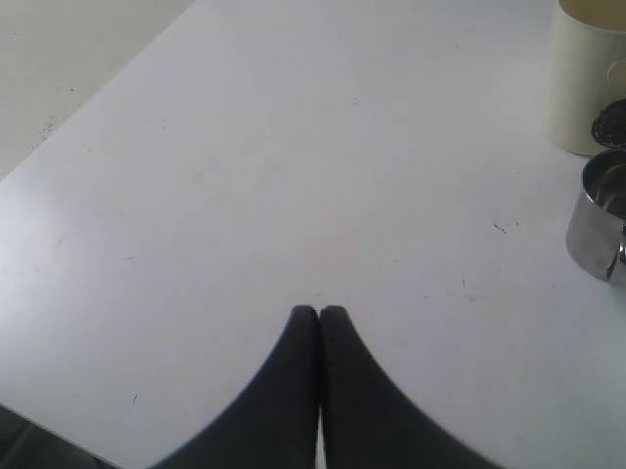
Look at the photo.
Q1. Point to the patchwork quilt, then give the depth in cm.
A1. Not in the image

